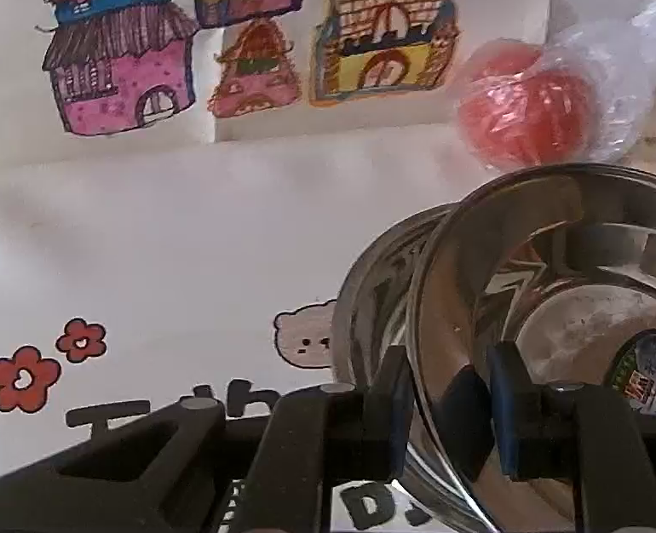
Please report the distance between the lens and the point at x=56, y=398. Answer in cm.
23.6
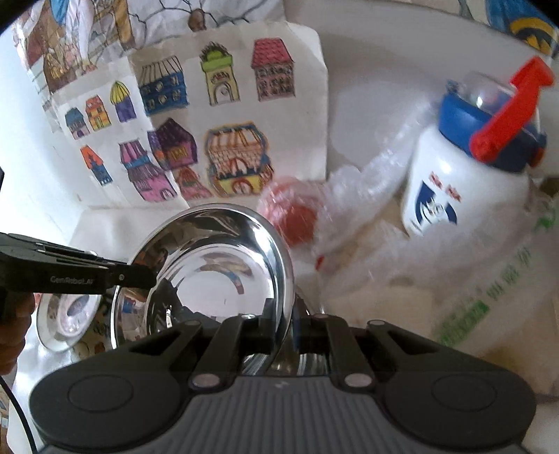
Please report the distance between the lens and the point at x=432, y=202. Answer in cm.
17.7
